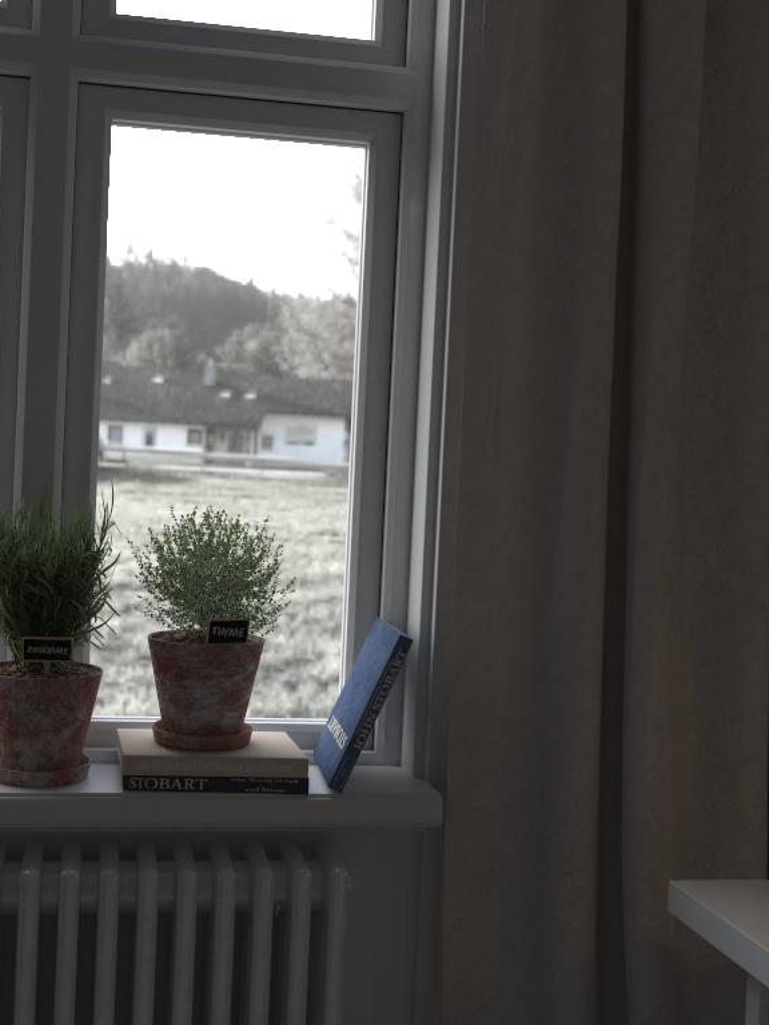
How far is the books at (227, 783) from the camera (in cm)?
157.5
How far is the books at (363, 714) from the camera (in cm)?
160.0
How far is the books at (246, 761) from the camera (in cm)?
156.8
